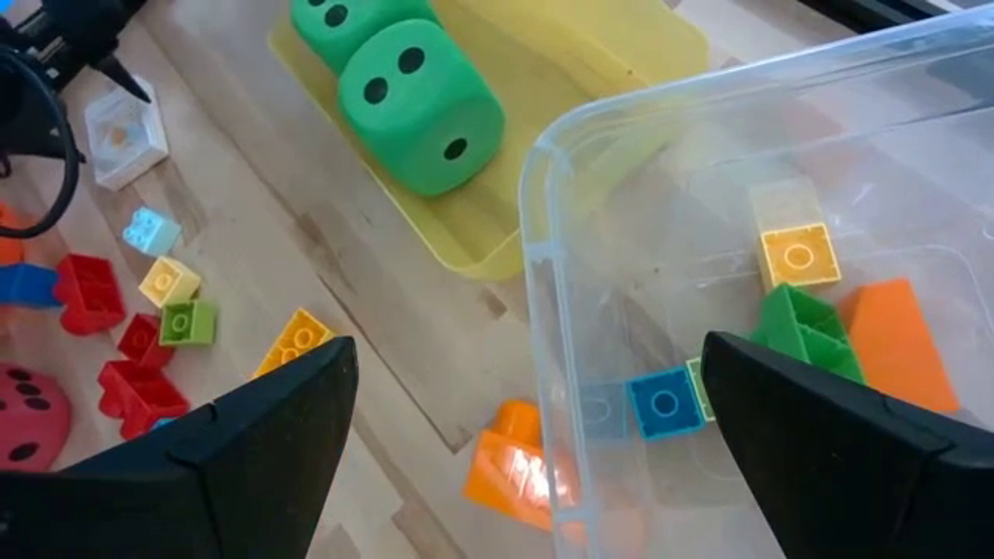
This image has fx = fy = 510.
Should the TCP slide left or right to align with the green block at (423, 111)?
Left.

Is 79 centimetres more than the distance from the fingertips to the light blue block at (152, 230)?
Yes.

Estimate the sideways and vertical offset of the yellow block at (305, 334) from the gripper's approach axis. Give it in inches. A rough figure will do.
Left: 6 inches, down: 4 inches.

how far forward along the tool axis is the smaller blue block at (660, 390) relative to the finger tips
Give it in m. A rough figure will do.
0.13 metres.

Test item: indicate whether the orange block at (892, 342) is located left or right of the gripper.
Right.

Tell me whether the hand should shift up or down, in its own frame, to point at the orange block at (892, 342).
Down.

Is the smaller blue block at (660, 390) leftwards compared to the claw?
No.

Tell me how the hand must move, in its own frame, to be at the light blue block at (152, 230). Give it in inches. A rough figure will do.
Left: 11 inches, down: 2 inches, forward: 12 inches.

